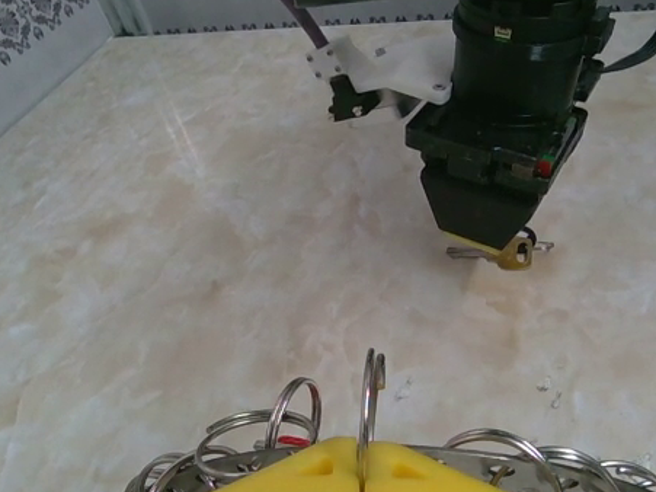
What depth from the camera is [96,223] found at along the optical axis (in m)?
0.47

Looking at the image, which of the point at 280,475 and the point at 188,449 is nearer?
the point at 280,475

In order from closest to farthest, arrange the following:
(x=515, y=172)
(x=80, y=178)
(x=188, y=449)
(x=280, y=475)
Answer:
1. (x=280, y=475)
2. (x=515, y=172)
3. (x=188, y=449)
4. (x=80, y=178)

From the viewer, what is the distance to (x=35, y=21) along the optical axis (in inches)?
27.46

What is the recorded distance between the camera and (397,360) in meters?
0.32

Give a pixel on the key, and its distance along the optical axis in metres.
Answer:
[514,254], 0.320 metres

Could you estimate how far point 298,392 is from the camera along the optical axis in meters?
0.32

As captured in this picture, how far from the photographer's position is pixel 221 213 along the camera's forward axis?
445mm

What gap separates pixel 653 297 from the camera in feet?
1.00

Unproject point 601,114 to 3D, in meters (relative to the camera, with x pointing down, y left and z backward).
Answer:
(-0.101, -0.211, -0.431)

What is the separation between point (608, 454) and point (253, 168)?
335 mm

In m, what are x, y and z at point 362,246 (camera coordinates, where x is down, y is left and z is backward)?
(0.001, -0.024, -0.386)

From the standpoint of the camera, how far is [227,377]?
333mm

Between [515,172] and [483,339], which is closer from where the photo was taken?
[515,172]

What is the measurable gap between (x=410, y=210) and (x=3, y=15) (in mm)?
546

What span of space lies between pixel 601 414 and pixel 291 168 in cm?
29.4

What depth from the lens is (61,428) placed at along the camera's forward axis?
33.3 cm

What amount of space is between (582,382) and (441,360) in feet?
0.24
